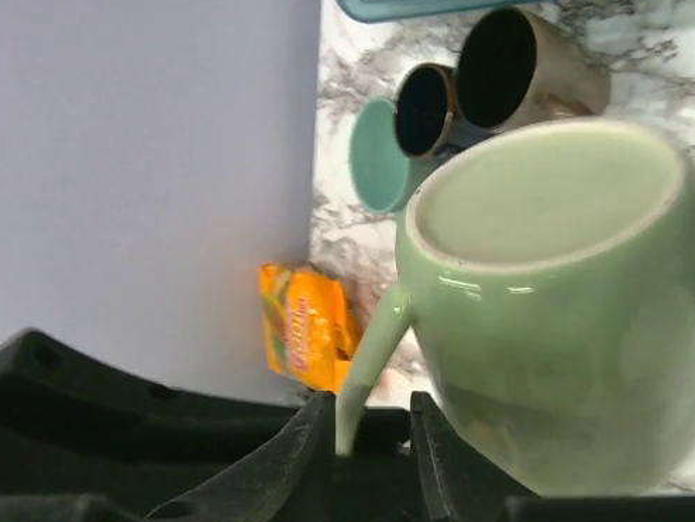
Imagine someone sliding the blue tray seen at (374, 10) over to the mug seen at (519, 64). Right or left, in the image? Return JSON.
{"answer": "right"}
To put the mug where the green cup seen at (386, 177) is, should it go right or left in the photo? Return JSON.
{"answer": "left"}
Up or down: where is the blue tray seen at (374, 10) in the image relative to the green cup? Return JSON.
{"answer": "up"}
To place the green cup at the mug, would a person move it down or up in the picture? Return JSON.
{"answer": "up"}
